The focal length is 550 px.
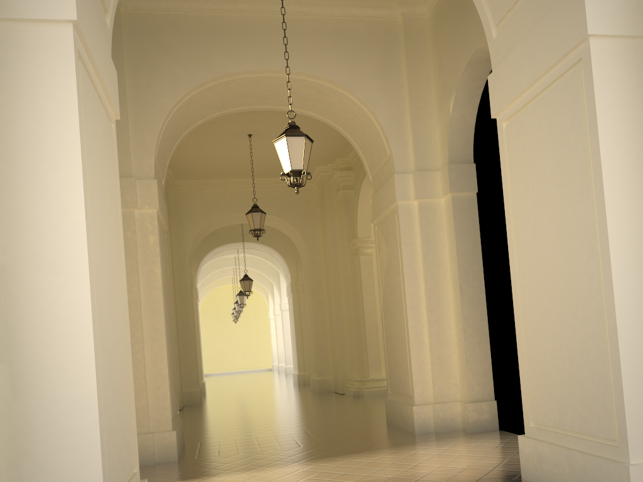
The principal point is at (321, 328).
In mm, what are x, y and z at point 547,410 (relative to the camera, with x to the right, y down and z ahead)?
(2035, 738, 4945)

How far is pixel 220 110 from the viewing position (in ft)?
30.2

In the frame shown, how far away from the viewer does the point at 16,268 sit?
330cm

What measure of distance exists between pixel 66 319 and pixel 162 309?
4.52 m

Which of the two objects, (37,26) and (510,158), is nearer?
(37,26)

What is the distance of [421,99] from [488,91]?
114 centimetres

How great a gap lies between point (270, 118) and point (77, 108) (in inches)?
374

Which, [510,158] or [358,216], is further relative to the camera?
[358,216]

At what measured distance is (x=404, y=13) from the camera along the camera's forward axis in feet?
27.9

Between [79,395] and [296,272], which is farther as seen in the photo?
[296,272]

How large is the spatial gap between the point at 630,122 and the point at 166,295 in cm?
644

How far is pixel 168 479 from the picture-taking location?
6586 millimetres

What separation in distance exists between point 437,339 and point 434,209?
1997mm

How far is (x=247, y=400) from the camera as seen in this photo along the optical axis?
1646cm

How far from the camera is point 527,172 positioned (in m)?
4.98

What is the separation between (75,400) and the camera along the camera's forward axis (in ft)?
10.9

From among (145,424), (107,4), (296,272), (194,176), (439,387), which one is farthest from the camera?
(296,272)

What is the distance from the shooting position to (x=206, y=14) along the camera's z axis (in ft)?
26.6

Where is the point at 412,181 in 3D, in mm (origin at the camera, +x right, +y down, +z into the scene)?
(1404, -2276, 8512)

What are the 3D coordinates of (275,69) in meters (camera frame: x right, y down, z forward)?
(-0.68, -3.89, 8.24)

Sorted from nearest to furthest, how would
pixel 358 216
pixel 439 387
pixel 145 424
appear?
pixel 145 424
pixel 439 387
pixel 358 216

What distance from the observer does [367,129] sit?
9.01 metres

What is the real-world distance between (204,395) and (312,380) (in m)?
4.42
